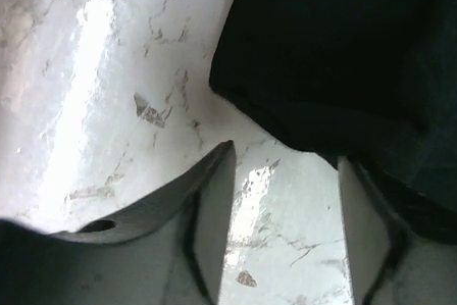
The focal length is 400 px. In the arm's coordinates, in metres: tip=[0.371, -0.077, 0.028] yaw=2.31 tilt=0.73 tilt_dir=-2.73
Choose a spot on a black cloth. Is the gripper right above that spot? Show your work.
Black cloth: at (416, 29)
Going straight down, the gripper lands at: (275, 140)
Offset right in the image ≈ 0.062 m
Offset up in the image ≈ 0.044 m
Image right, in the arm's axes = (cos(yaw), sin(yaw)) = (cos(2.31), sin(2.31)) = (-0.674, 0.739)
Image up, in the arm's axes = (-sin(yaw), cos(yaw)) = (-0.739, -0.674)
Move = offset right × image right + offset up × image up = 0.062 × (-0.674, 0.739) + 0.044 × (-0.739, -0.674) = (-0.074, 0.016) m
Target = tip + move = (0.371, -0.077) + (-0.074, 0.016) = (0.297, -0.061) m
Distance to move = √((-0.074)² + 0.016²) = 0.076 m
Lined up (within 0.02 m)? 0.076 ≥ 0.02, so no
